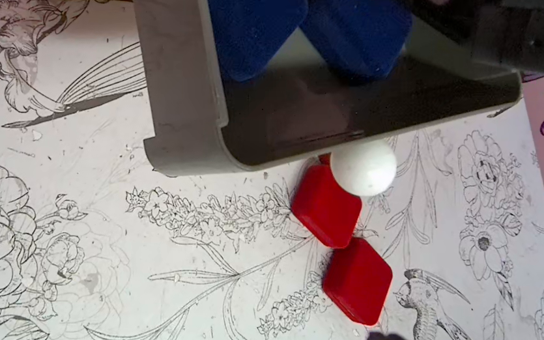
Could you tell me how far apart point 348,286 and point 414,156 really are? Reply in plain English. Roughly 0.187 m in a straight line.
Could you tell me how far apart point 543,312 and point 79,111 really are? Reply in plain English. Roughly 0.632 m in a straight line.
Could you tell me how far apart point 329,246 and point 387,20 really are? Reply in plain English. Roughly 0.233 m in a straight line.
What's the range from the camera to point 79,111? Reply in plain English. Roughly 0.303 m.
